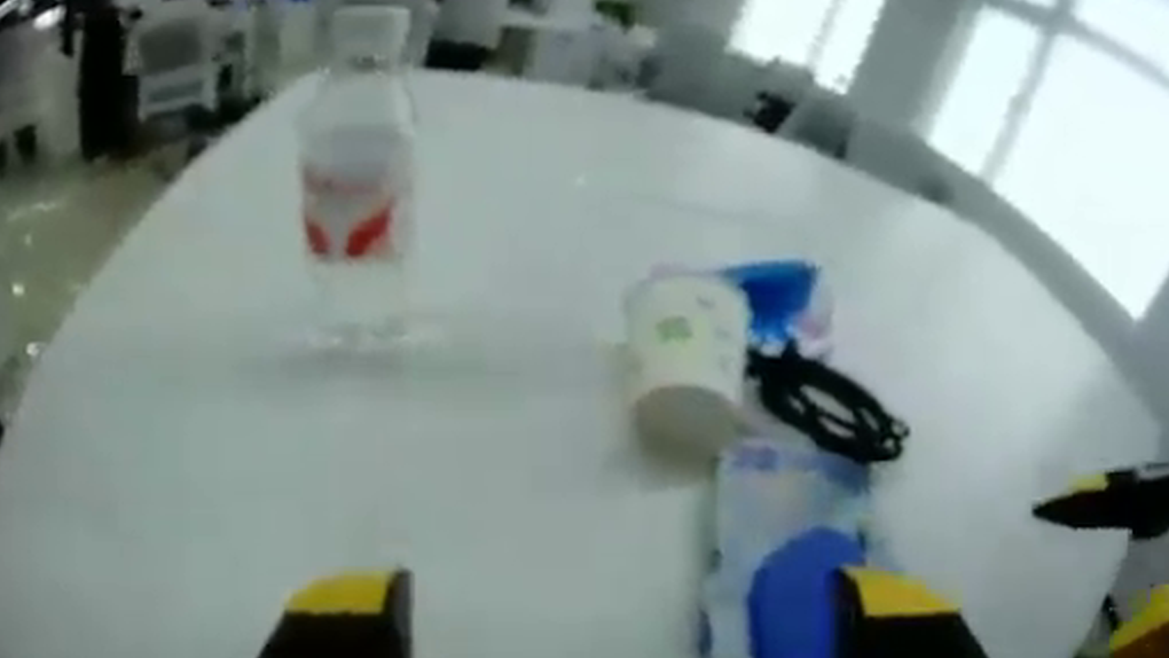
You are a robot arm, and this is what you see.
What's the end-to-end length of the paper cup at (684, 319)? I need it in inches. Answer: 3.7
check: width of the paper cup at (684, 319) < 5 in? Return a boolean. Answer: True
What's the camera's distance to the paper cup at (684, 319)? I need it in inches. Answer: 9.7
